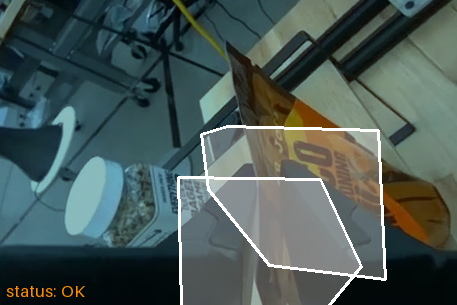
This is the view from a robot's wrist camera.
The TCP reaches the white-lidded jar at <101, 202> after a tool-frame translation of 83 mm to the left, 51 mm down and 62 mm forward.
